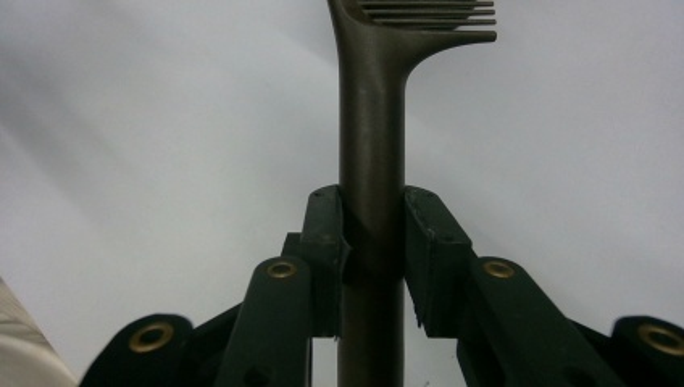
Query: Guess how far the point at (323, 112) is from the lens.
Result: 22.7 cm
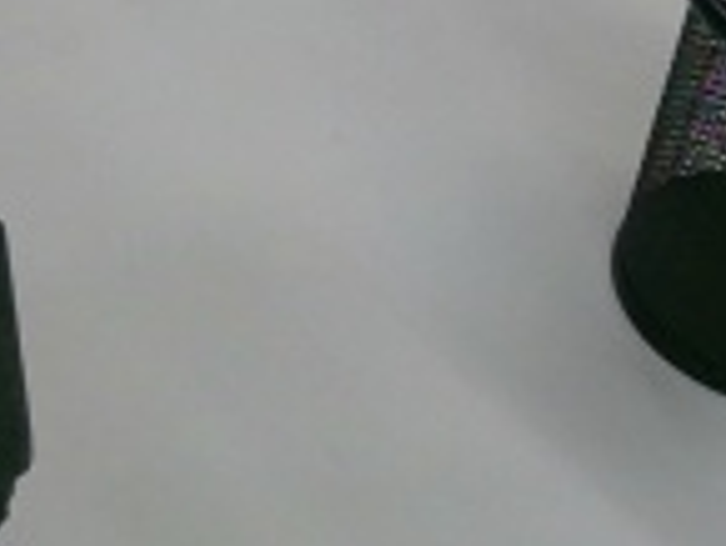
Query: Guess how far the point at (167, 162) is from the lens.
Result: 31.9 cm
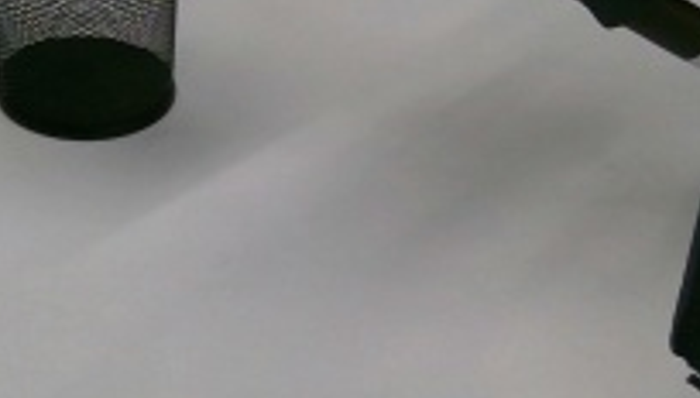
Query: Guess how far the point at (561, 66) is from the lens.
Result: 45.1 cm
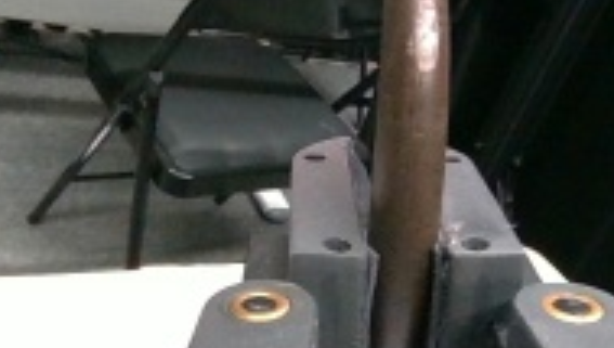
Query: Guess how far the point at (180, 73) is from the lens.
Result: 114.6 cm
